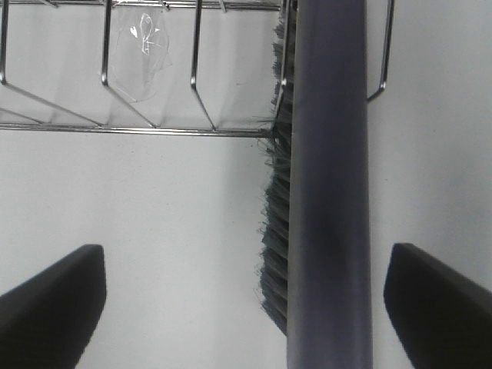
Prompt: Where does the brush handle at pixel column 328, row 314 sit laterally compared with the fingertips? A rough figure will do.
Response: 3 centimeters to the right, roughly.

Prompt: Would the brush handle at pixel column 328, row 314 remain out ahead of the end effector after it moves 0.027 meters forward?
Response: no

